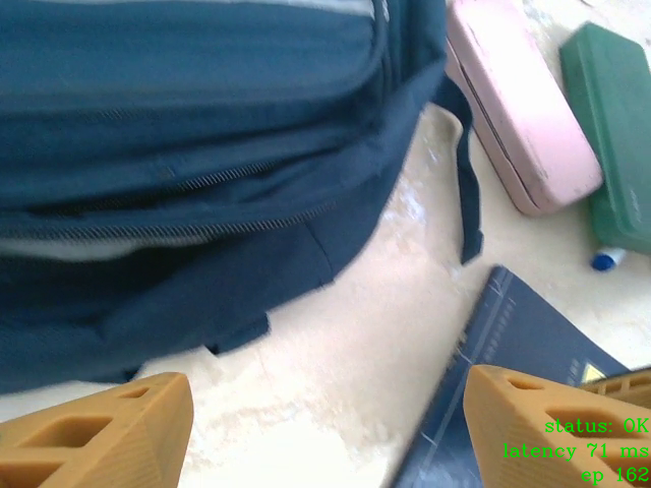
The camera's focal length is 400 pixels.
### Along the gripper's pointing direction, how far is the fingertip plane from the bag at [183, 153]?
7.6 cm.

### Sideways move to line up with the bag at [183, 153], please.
5.2 cm left.

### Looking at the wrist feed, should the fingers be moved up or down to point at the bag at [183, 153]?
Up.

